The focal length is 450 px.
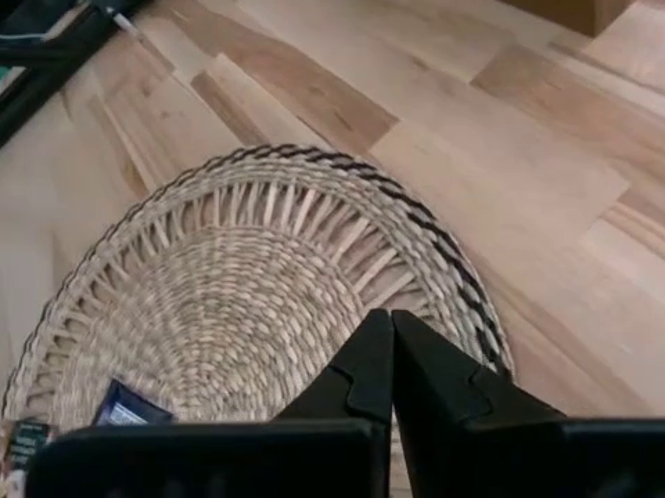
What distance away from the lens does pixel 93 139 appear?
484 millimetres

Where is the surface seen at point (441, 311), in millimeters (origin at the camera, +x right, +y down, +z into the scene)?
(54, 31, 220)

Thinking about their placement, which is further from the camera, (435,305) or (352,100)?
(352,100)

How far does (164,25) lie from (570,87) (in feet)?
1.501

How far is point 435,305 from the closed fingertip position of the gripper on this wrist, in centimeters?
12.1

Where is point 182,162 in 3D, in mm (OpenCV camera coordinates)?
(-127, -73, 388)

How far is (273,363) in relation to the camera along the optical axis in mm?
254

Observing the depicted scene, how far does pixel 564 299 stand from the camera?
201 millimetres

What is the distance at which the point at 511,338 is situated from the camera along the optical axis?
0.205 meters

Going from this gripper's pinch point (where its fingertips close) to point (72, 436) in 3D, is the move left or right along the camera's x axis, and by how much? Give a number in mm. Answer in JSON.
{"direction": "left", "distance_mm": 36}

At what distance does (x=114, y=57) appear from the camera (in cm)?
54.8

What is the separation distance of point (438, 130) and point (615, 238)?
120 mm

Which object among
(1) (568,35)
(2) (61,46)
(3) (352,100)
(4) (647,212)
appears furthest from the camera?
(2) (61,46)

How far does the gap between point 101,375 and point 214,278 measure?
0.344 ft

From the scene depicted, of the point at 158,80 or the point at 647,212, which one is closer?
the point at 647,212

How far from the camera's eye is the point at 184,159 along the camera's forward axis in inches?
15.29

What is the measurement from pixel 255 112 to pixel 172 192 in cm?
9.3

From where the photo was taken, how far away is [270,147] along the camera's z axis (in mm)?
332

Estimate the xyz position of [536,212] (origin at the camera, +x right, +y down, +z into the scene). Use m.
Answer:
(0.104, -0.019, 0.224)

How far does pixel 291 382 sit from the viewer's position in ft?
0.797

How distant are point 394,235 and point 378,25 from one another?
7.36 inches

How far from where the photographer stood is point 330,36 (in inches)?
14.40

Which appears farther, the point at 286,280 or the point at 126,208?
the point at 126,208

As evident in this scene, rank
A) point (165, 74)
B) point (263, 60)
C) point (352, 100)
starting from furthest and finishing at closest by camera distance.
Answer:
point (165, 74), point (263, 60), point (352, 100)

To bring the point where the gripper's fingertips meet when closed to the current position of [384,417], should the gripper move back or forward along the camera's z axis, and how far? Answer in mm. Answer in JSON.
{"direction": "back", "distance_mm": 49}

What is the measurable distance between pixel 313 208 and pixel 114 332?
6.83 inches

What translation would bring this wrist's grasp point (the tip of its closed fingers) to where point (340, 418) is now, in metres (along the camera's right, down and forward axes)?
(-0.014, 0.003, -0.050)
